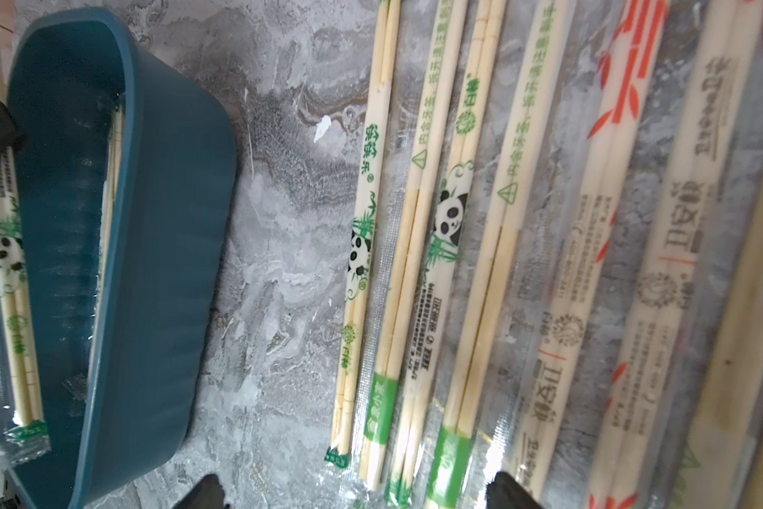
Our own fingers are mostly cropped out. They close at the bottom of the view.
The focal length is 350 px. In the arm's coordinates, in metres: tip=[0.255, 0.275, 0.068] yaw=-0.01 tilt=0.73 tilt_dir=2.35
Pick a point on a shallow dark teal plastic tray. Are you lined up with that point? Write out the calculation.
Shallow dark teal plastic tray: at (79, 61)
Going straight down, the gripper lands at: (433, 434)
Error right in the image ≈ -0.208 m
Error up in the image ≈ 0.184 m
Image right, in the arm's axes = (cos(yaw), sin(yaw)) = (cos(-0.01), sin(-0.01)) = (1.000, -0.010)
Image up, in the arm's axes = (-sin(yaw), cos(yaw)) = (0.010, 1.000)
Move = error right × image right + error up × image up = -0.208 × (1.000, -0.010) + 0.184 × (0.010, 1.000) = (-0.206, 0.186) m
Target = tip + move = (0.255, 0.275) + (-0.206, 0.186) = (0.049, 0.461) m
Distance to move = √((-0.206)² + 0.186²) = 0.278 m
Lined up (within 0.02 m)? 0.278 ≥ 0.02, so no
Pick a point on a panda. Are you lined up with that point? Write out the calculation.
Panda: at (451, 206)
Going straight down, the gripper lands at: (433, 434)
Error right in the image ≈ 0.008 m
Error up in the image ≈ 0.082 m
Image right, in the arm's axes = (cos(yaw), sin(yaw)) = (cos(-0.01), sin(-0.01)) = (1.000, -0.010)
Image up, in the arm's axes = (-sin(yaw), cos(yaw)) = (0.010, 1.000)
Move = error right × image right + error up × image up = 0.008 × (1.000, -0.010) + 0.082 × (0.010, 1.000) = (0.009, 0.082) m
Target = tip + move = (0.255, 0.275) + (0.009, 0.082) = (0.264, 0.357) m
Distance to move = √(0.009² + 0.082²) = 0.082 m
Lined up (within 0.02 m)? 0.082 ≥ 0.02, so no
